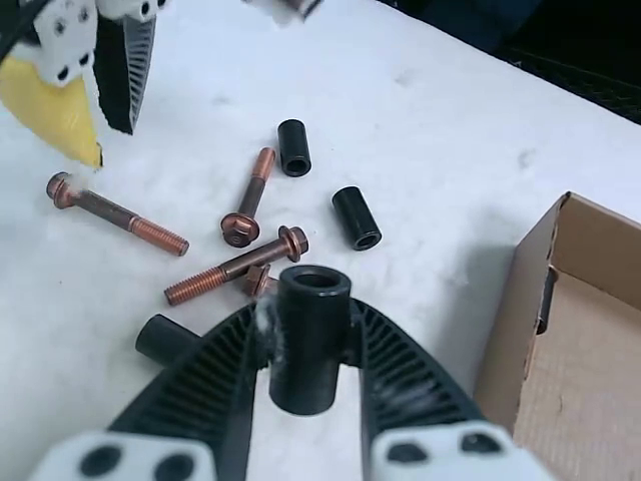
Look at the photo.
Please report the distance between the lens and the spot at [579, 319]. approx. 26.3 centimeters
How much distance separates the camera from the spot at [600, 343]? approx. 25.5 centimeters
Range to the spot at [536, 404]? approx. 22.7 centimeters
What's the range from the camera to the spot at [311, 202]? approx. 28.0 centimeters
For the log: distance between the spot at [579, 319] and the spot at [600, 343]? approx. 1.6 centimeters
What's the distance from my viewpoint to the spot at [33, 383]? approx. 19.0 centimeters
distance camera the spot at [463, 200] approx. 30.6 centimeters
